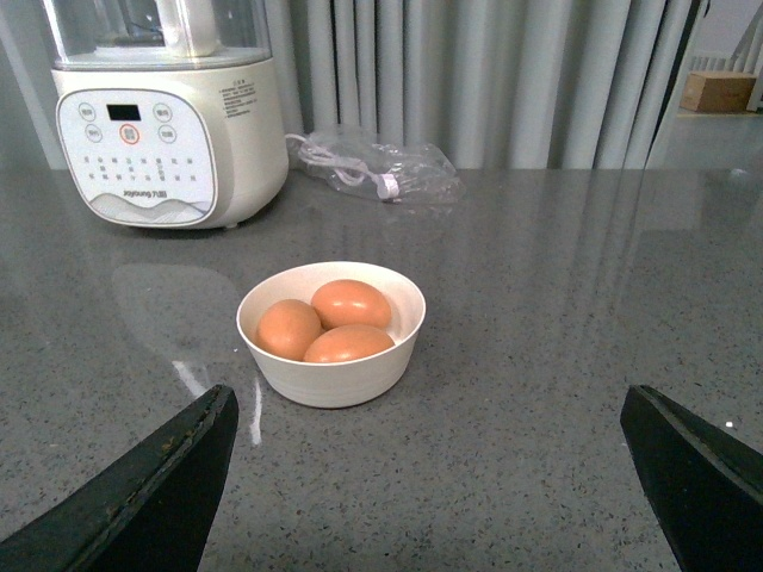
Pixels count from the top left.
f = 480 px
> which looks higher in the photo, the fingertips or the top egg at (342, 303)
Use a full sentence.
The top egg at (342, 303) is higher in the photo.
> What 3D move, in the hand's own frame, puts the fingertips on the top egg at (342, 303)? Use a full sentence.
The fingertips will meet the top egg at (342, 303) after a gripper-frame move of 3.5 centimeters left, 9.5 centimeters down and 19.3 centimeters forward.
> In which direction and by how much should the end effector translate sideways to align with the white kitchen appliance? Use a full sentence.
The lateral shift required before the jaws line up with the white kitchen appliance is 20.0 centimeters left.
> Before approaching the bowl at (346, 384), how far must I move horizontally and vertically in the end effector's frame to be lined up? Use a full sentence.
The sideways and vertical offset from the gripper's axis to the bowl at (346, 384) is 2.9 centimeters left and 10.6 centimeters down.
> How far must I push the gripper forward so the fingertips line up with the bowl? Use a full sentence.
Depth-wise, along the approach, the bowl lies in front of the fingers by 12.6 centimeters.
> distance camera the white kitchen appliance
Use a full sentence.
From the viewpoint of this photo, the white kitchen appliance is 41.9 centimeters away.
